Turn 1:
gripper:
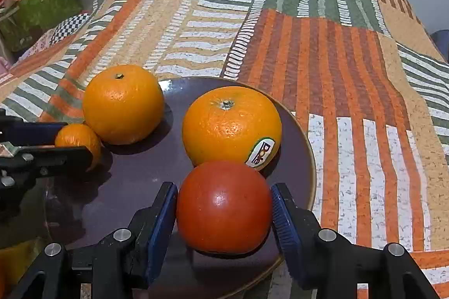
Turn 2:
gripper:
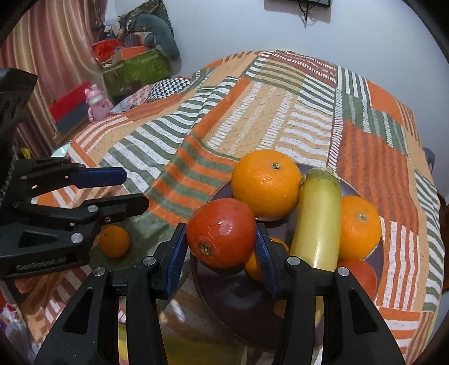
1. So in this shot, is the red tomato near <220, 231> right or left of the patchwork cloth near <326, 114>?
left
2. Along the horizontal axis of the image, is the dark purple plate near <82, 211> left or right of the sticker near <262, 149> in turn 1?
left
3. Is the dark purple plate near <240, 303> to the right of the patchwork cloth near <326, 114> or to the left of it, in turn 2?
left
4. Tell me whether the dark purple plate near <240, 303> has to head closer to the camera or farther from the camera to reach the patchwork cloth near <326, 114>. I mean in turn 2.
farther
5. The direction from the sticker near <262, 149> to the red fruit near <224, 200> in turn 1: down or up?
down
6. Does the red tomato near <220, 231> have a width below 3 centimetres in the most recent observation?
nope
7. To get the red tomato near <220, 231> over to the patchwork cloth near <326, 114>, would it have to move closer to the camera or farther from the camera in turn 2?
farther
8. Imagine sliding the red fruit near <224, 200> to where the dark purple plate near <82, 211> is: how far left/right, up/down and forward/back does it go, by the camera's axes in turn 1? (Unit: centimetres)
left 10.1 centimetres; down 3.0 centimetres; forward 5.3 centimetres
